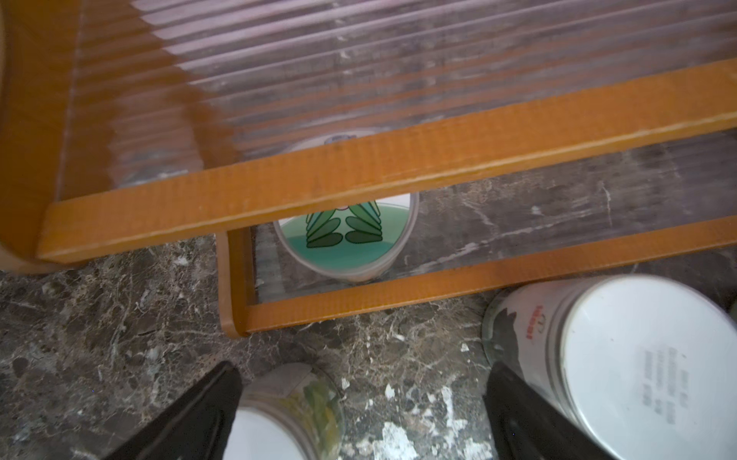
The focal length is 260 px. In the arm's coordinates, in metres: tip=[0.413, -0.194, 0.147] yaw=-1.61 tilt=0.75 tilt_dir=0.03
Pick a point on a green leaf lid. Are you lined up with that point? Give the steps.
Green leaf lid: pixel (347, 234)
Going straight down, the gripper lands at: (370, 337)
Gap right in the picture ≈ -0.008 m
Gap up in the picture ≈ 0.058 m
Picture right, in the arm's axes = (cos(yaw), sin(yaw)) = (cos(-1.61), sin(-1.61)) = (-0.039, -0.999)
Picture up, in the arm's axes = (-sin(yaw), cos(yaw)) = (0.999, -0.039)
Move = gap right × picture right + gap up × picture up = -0.008 × (-0.039, -0.999) + 0.058 × (0.999, -0.039) = (0.058, 0.006) m
Goal = tip + move = (0.413, -0.194) + (0.058, 0.006) = (0.471, -0.188) m
Distance to move = √(0.058² + 0.006²) = 0.058 m
Lined up (within 0.02 m)? 0.058 ≥ 0.02, so no
